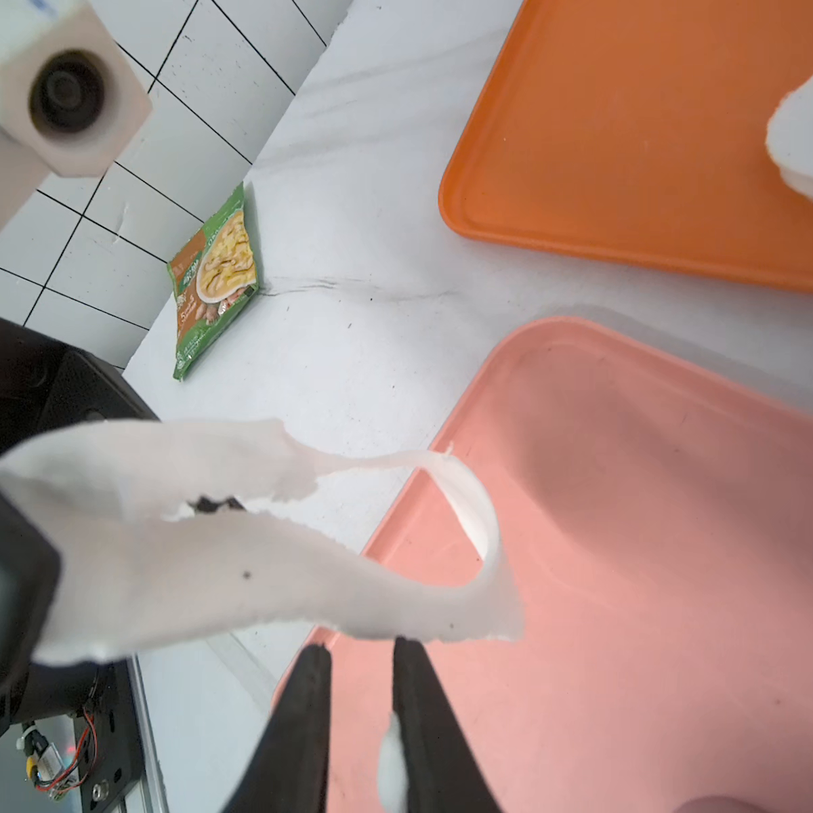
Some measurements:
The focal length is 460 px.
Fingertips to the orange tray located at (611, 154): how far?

26.2cm in a straight line.

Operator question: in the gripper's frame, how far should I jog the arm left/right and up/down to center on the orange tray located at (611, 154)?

Shift 12.8cm right and 9.3cm up.

